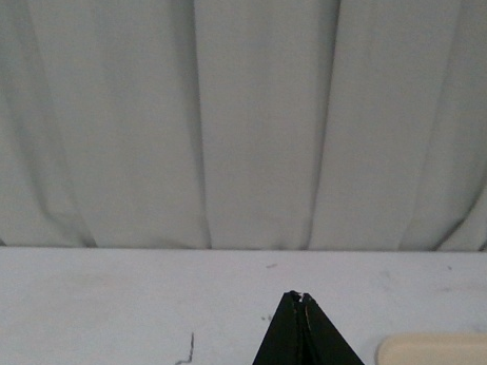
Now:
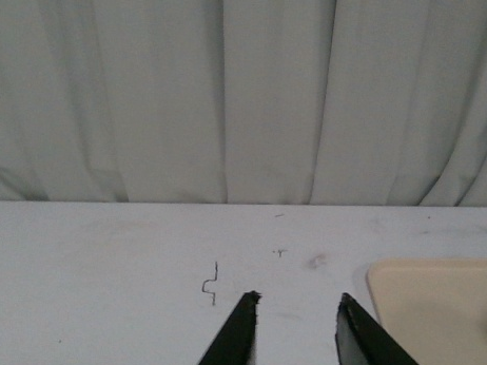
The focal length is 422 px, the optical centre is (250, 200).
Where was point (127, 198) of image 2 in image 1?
[94, 243]
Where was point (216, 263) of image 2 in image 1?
[193, 335]
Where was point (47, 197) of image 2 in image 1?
[2, 241]
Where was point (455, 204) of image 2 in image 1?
[481, 248]
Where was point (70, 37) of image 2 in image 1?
[6, 62]
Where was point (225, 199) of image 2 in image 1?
[208, 245]
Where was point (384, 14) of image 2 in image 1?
[399, 32]
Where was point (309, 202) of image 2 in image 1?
[307, 247]
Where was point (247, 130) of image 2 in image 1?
[230, 171]
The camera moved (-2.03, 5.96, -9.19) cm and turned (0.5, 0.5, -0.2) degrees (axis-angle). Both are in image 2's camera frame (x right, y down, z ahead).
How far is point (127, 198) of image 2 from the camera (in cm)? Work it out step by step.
Same point in image 1: (94, 243)
Lens distortion: small
With the camera's turn undone = (94, 243) rotated by (-0.5, -0.5, 0.2) degrees = (89, 246)
Shift in y = 246 - 198 = 48 px
Pixels from centre = 246 - 200 = 46 px
Depth = (focal length * move down - pixels from centre * move ahead) / shift = (422 * 5.96 - 46 * (-9.19)) / 48 = (2515.12 - (-422.74)) / 48 = 2937.86 / 48 = 61.2 cm
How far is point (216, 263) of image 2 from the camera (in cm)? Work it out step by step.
Same point in image 1: (193, 335)
Lens distortion: small
With the camera's turn undone = (193, 335) rotated by (-0.5, -0.5, 0.2) degrees = (189, 339)
Shift in y = 339 - 263 = 76 px
Pixels from centre = 339 - 200 = 139 px
Depth = (focal length * move down - pixels from centre * move ahead) / shift = (422 * 5.96 - 139 * (-9.19)) / 76 = (2515.12 - (-1277.41)) / 76 = 3792.53 / 76 = 49.9 cm
